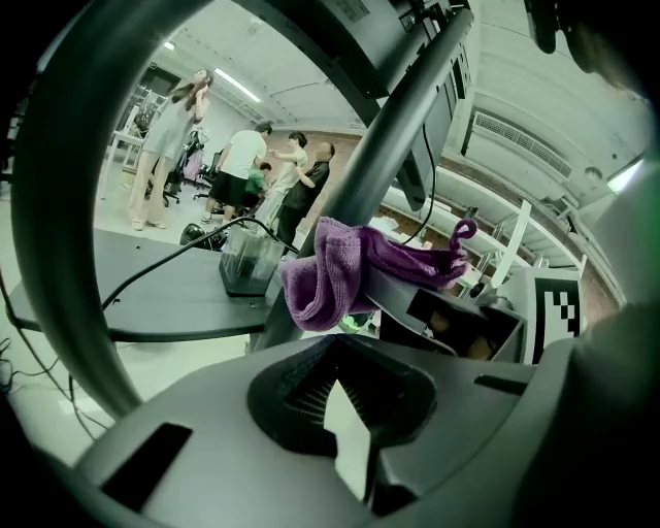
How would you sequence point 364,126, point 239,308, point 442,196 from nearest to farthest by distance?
point 239,308
point 442,196
point 364,126

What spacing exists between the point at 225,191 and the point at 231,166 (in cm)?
34.9

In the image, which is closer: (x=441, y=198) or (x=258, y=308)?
(x=258, y=308)

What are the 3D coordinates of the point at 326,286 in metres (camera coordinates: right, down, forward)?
(-0.003, 0.019, 0.113)

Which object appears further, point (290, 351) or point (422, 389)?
point (290, 351)

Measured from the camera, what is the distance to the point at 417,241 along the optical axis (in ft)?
4.564

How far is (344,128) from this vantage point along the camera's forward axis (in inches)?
100.10

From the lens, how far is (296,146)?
1.754 meters

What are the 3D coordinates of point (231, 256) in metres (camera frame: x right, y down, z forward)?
(-0.172, -0.008, 0.244)

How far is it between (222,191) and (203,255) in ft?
7.106

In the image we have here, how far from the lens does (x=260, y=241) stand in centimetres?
23.7

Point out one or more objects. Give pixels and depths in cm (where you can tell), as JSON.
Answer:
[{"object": "pole", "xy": [393, 144], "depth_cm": 13.0}, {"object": "cloth", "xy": [330, 273]}, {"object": "small black box", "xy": [248, 263], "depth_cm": 23.6}]

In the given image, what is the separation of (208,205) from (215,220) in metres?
0.247

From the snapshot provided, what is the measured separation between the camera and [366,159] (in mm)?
135

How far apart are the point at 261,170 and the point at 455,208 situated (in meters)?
3.029

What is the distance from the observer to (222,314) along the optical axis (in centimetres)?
18.2

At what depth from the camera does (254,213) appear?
98.64 inches

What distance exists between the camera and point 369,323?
4.946 ft
